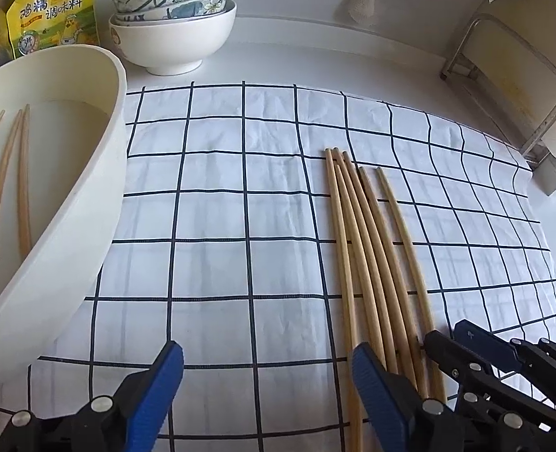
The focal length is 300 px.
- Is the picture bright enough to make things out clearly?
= Yes, the scene is evenly lit and most things are easy to make out.
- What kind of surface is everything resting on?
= A white cloth with a dark grid pattern
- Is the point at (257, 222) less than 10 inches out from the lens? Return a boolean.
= True
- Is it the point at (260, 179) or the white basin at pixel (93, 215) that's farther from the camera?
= point at (260, 179)
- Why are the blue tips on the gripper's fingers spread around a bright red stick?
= The sticks by the gripper aren't bright red; they are a light wooden tan colour.
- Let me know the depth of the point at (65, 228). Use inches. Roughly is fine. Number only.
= 4
